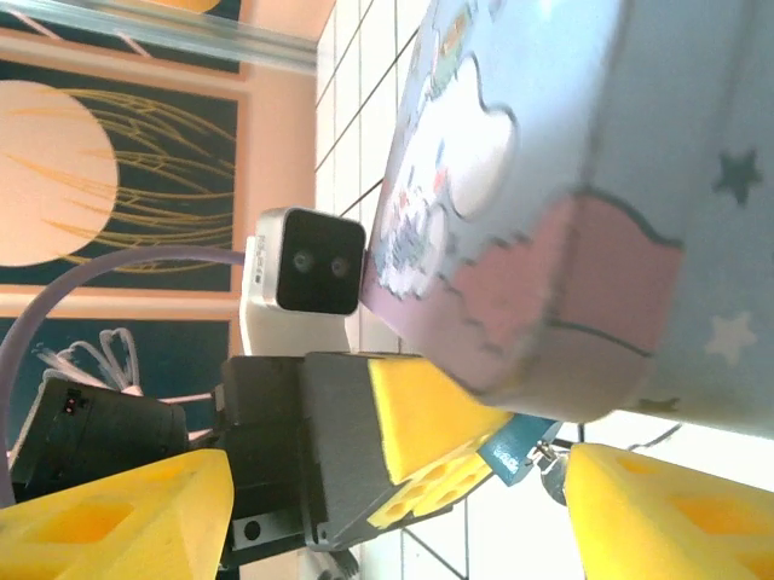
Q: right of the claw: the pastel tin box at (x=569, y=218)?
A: Yes.
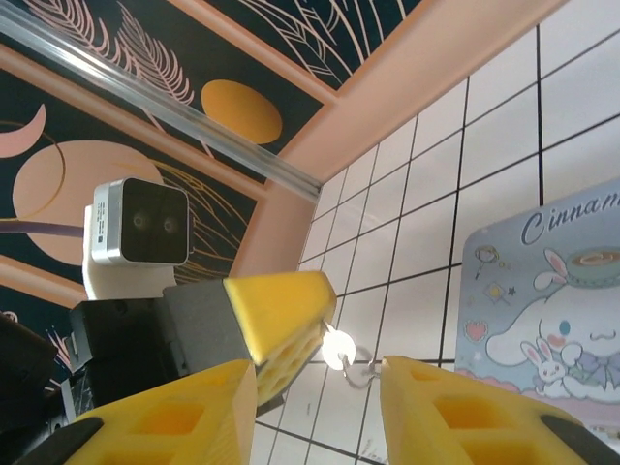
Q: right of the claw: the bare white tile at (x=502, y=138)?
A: Yes.
